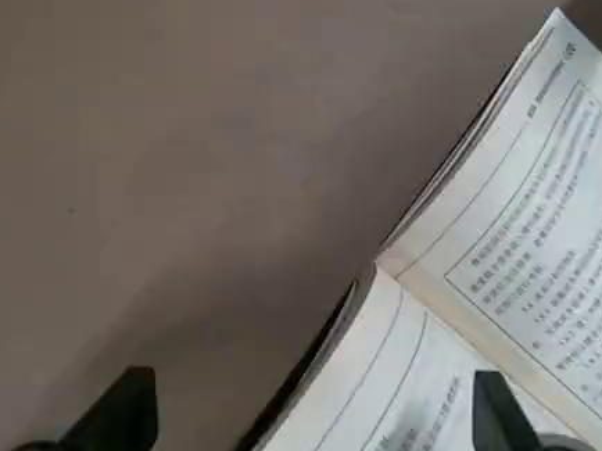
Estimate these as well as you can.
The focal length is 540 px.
| the book separation from fingertips | 12.5 cm |
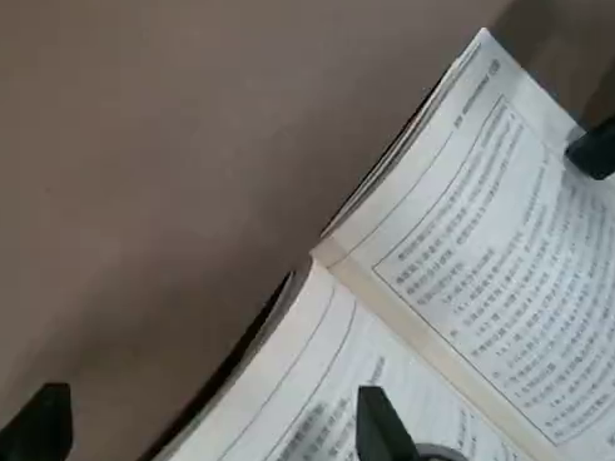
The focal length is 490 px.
| the book separation from fingertips | 12.3 cm |
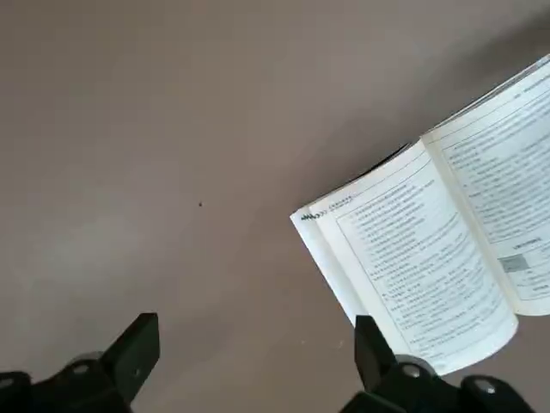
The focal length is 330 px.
| the book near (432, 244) separation from fingertips | 24.9 cm |
